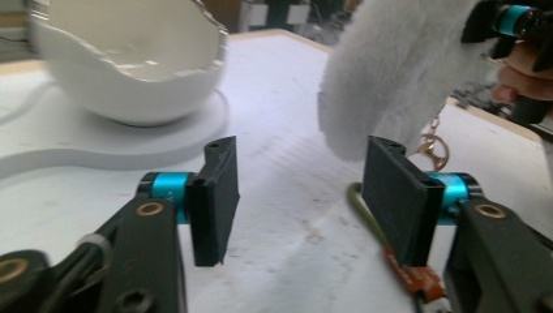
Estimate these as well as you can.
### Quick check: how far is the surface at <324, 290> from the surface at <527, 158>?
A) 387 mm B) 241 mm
A)

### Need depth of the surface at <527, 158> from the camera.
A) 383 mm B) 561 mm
A)

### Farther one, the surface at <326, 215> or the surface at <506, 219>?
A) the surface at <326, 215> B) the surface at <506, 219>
A)

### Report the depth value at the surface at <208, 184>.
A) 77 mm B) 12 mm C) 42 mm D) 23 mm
A)

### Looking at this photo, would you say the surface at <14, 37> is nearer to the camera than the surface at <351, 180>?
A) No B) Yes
A)

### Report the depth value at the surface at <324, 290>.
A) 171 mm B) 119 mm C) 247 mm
A)

